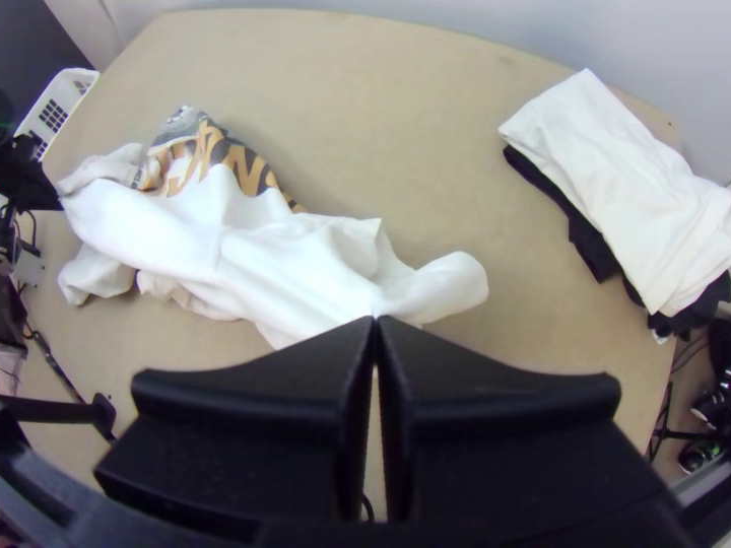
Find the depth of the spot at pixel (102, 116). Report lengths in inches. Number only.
20.5
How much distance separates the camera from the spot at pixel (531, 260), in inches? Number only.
13.2
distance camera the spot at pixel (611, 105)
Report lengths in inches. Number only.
12.2
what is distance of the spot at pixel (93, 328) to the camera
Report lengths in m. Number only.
0.381
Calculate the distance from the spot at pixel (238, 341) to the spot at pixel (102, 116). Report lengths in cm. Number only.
59.6
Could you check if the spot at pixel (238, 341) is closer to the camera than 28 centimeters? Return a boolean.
false
